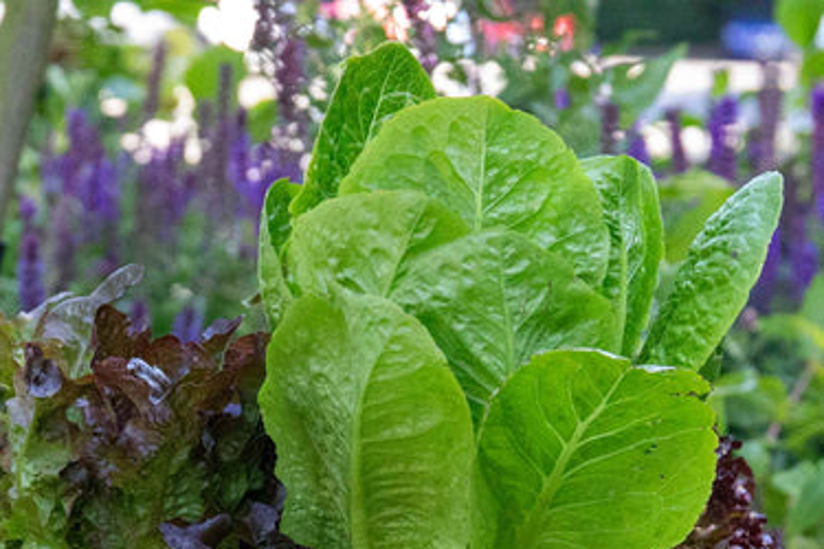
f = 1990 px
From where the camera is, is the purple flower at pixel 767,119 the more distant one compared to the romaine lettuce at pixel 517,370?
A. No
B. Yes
B

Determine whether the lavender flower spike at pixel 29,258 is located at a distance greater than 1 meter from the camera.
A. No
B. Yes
B

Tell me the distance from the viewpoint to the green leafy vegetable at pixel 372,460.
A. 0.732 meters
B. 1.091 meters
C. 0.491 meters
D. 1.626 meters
A

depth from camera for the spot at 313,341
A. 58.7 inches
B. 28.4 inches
B

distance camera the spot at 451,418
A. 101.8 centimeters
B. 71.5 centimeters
B

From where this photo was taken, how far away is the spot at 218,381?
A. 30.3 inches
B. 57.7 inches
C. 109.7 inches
A

